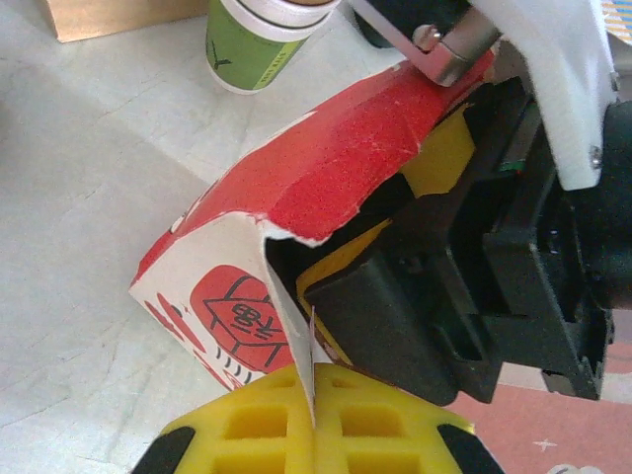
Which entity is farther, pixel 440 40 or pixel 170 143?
pixel 170 143

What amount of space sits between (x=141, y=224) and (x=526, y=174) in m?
0.276

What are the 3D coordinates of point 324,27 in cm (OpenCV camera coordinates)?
(1.5, -22.1, 40.3)

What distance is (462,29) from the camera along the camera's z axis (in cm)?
8.4

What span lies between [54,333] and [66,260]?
0.051 meters

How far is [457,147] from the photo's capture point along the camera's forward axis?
0.487ft

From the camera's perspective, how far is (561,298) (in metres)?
0.090

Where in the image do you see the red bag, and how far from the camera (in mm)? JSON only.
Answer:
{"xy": [325, 169], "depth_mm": 82}

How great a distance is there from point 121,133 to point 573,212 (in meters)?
0.308

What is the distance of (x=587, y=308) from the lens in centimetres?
10.0

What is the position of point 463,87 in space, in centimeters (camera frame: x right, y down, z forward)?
(4.0, -4.0, 10.1)

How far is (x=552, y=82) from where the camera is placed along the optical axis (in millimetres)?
77

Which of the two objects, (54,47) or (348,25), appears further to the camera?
(348,25)

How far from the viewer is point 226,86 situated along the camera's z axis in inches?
13.35

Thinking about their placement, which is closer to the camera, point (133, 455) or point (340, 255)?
point (340, 255)

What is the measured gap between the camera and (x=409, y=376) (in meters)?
0.119

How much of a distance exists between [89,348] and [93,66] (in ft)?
0.707

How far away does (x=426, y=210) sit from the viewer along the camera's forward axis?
0.314ft
